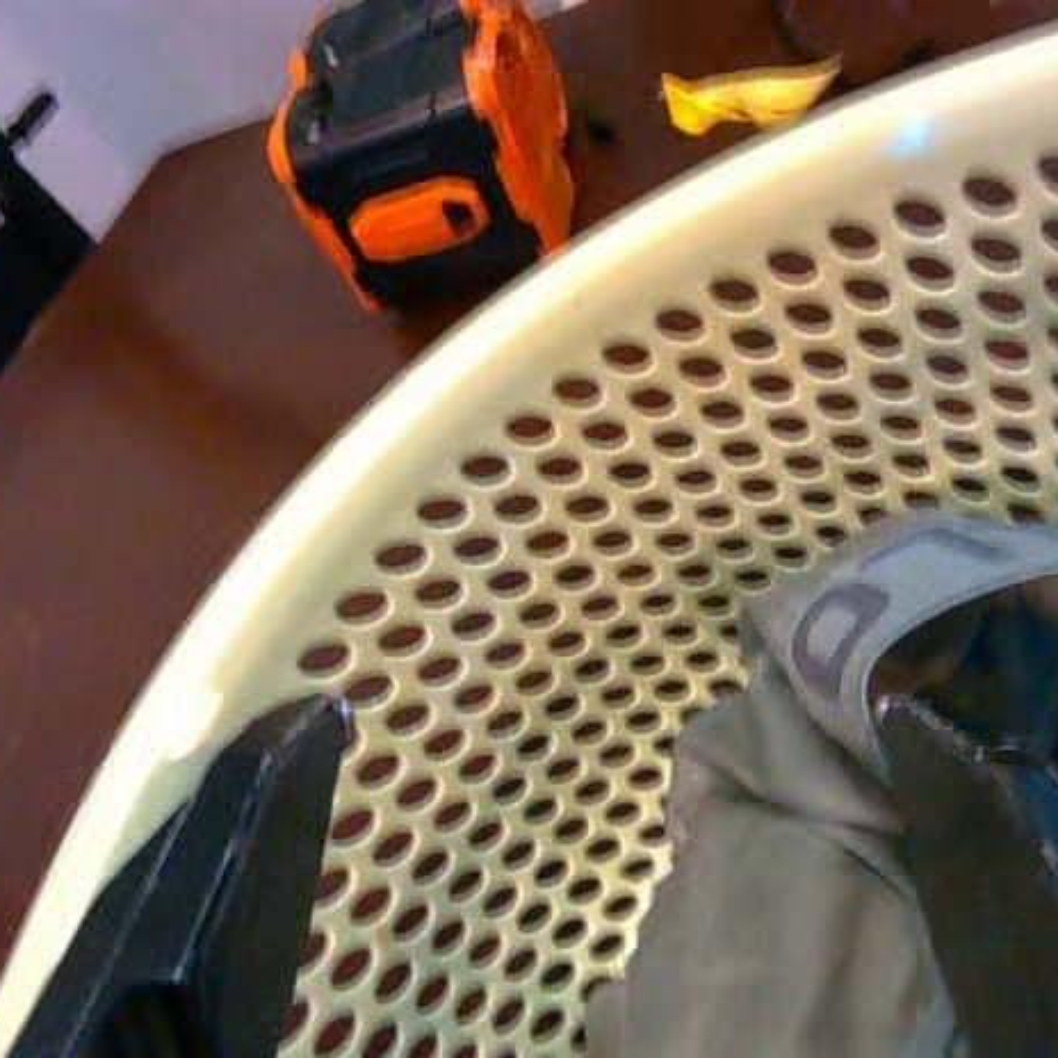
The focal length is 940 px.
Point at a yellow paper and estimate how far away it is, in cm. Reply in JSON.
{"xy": [762, 96], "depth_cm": 38.6}
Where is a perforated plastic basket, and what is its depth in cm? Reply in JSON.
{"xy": [986, 290], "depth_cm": 18.3}
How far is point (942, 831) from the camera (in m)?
0.095
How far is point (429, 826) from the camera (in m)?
0.203
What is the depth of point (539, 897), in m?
0.224
